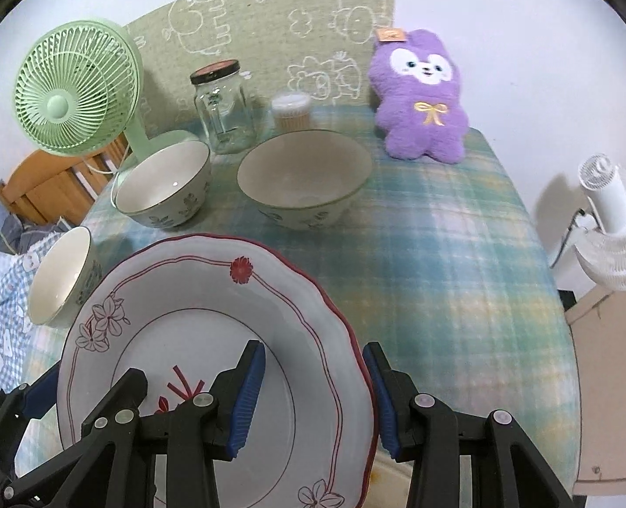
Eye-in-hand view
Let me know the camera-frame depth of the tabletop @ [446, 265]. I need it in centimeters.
The camera is 24.0 centimetres from the tabletop @ [446, 265].
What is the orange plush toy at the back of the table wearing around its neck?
The plush is purple; it has a yellowish bow.
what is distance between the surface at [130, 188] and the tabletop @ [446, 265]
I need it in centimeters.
Straight line: 36.5 centimetres.
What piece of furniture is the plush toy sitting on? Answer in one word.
Table
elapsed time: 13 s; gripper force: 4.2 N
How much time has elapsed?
13 s have elapsed.
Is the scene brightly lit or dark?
Brightly lit.
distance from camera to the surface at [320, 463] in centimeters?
Its depth is about 7.8 centimetres.
